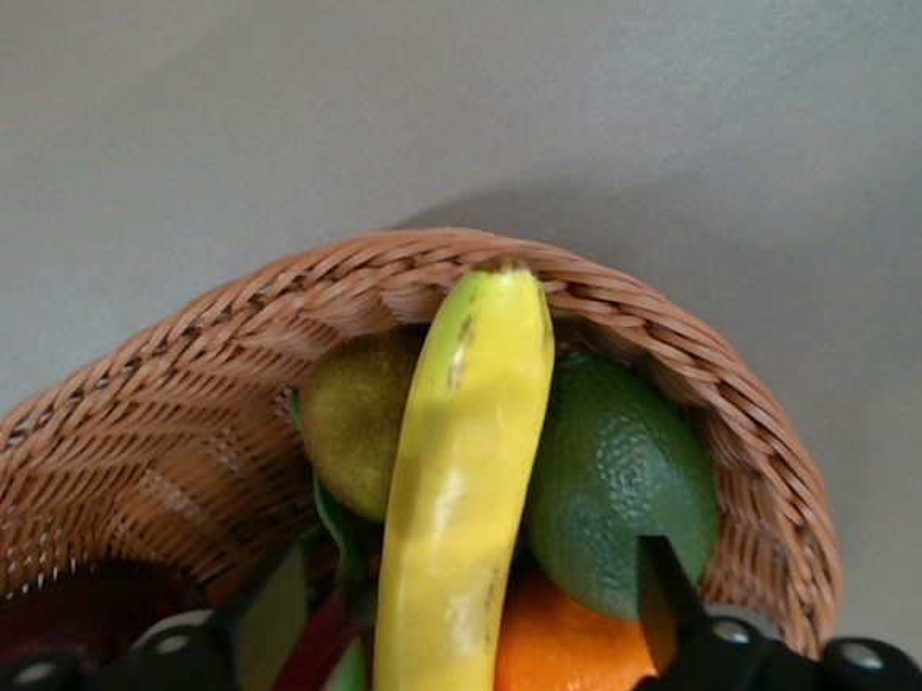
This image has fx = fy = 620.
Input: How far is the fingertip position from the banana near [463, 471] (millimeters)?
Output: 24 mm.
